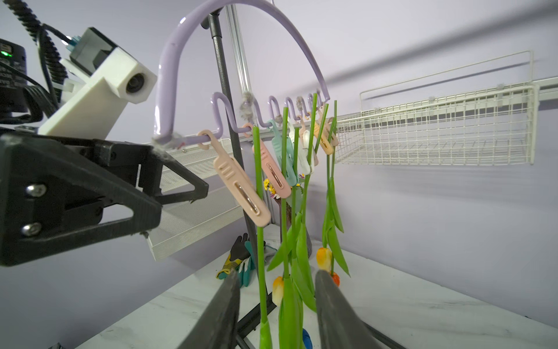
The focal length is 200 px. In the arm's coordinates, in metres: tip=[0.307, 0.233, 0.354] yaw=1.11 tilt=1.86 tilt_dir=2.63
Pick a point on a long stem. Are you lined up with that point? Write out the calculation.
Long stem: at (258, 175)
Where the gripper would land if lowered straight down: below the picture
Error right in the picture ≈ -0.005 m
Error up in the picture ≈ 0.041 m
Picture right, in the arm's axes = (cos(yaw), sin(yaw)) = (cos(1.11), sin(1.11)) = (0.445, 0.896)
Picture up, in the arm's axes = (-sin(yaw), cos(yaw)) = (-0.896, 0.445)
Move = error right × picture right + error up × picture up = -0.005 × (0.445, 0.896) + 0.041 × (-0.896, 0.445) = (-0.039, 0.014) m
New position = tip + move = (0.307, 0.233) + (-0.039, 0.014) = (0.268, 0.247) m
Length of the move = √((-0.039)² + 0.014²) = 0.041 m
Lined up (within 0.02 m)? 0.041 ≥ 0.02, so no
